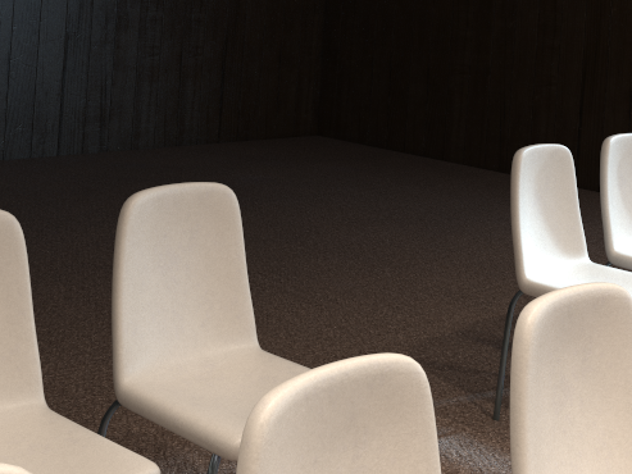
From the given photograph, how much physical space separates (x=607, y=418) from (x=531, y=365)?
1.01 ft

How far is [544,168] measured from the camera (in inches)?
159

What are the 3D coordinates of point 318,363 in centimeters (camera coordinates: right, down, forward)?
(1, 46, 444)

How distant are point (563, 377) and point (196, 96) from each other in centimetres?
742

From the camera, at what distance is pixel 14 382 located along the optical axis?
8.57 feet

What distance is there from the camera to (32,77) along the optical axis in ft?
27.0

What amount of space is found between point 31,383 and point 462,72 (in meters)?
6.85

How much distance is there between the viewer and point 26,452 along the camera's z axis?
8.04 ft

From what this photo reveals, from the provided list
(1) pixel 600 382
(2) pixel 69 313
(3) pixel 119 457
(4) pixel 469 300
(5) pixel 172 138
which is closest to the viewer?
(1) pixel 600 382

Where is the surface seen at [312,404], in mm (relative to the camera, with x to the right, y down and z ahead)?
(-3, 221, 1630)

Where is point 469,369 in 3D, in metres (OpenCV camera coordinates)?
(0.58, 0.49, 4.44)

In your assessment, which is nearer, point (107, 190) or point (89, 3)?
point (107, 190)

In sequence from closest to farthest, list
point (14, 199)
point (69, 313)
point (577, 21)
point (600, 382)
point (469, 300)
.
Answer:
point (600, 382), point (69, 313), point (469, 300), point (14, 199), point (577, 21)

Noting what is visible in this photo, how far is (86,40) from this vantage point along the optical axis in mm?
8462

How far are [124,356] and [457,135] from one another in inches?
262

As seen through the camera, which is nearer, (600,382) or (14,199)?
(600,382)

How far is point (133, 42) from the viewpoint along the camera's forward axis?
8.75 m

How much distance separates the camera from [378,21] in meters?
9.63

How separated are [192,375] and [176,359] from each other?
0.06m

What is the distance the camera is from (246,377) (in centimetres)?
291

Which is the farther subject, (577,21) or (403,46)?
(403,46)

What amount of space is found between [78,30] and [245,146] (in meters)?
1.77

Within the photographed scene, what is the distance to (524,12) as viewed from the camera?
851 cm
